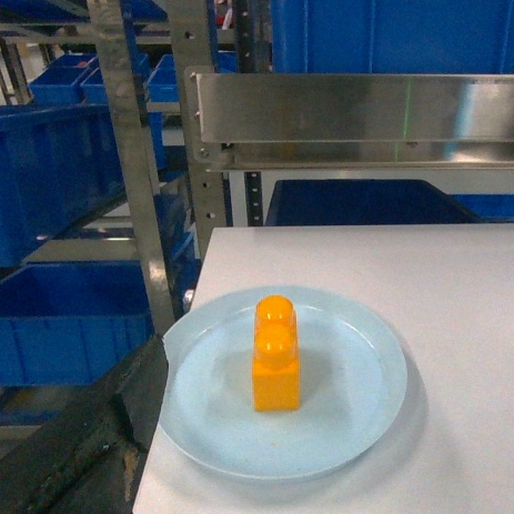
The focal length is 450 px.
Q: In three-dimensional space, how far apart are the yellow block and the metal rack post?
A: 40.5 centimetres
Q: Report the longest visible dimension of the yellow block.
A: around 7.8 centimetres
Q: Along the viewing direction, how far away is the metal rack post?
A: 57.6 centimetres or so.
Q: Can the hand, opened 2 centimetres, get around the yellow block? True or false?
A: False.
